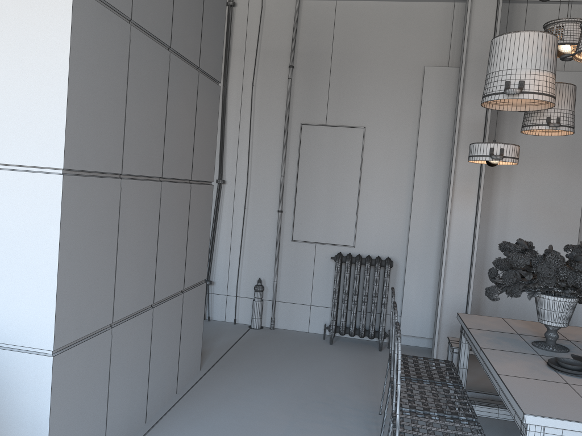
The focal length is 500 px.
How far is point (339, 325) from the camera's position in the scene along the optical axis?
5.69m

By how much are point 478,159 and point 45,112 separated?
8.52 feet

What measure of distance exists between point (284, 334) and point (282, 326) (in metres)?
0.20

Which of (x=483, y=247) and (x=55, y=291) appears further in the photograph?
(x=483, y=247)

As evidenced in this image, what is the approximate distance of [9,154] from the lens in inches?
89.0

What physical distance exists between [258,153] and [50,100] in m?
3.62

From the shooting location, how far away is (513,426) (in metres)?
3.72

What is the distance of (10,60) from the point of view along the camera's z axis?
88.3 inches

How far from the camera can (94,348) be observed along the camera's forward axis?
261 cm

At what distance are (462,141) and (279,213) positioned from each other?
208cm

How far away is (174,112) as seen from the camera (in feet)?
10.9

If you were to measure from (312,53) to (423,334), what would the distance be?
3293 mm

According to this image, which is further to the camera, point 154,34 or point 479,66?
point 479,66

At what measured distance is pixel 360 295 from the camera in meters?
5.63

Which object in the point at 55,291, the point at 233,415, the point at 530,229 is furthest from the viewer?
the point at 530,229

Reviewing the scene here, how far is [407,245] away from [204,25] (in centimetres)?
304

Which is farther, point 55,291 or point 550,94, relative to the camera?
point 550,94

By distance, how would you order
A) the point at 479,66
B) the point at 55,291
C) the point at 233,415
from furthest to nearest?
the point at 479,66
the point at 233,415
the point at 55,291

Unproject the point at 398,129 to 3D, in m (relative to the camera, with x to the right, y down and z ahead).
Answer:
(1.17, -0.97, 5.48)

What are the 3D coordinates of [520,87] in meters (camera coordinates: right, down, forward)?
(1.30, -0.74, 2.85)

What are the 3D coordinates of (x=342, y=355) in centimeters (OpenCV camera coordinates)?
(51, 137, 502)

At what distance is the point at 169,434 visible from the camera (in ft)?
10.5

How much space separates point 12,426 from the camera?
232 centimetres
